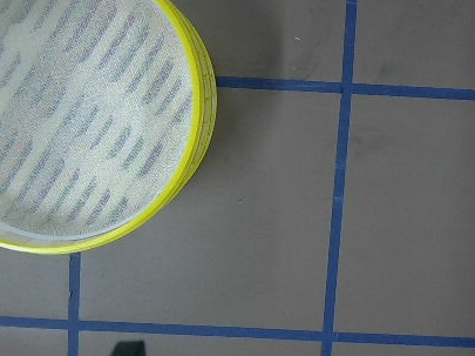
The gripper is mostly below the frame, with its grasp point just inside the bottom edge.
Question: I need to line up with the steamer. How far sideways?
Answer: That's 17.7 cm to the left.

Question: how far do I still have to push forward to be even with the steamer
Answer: It's 25.5 cm.

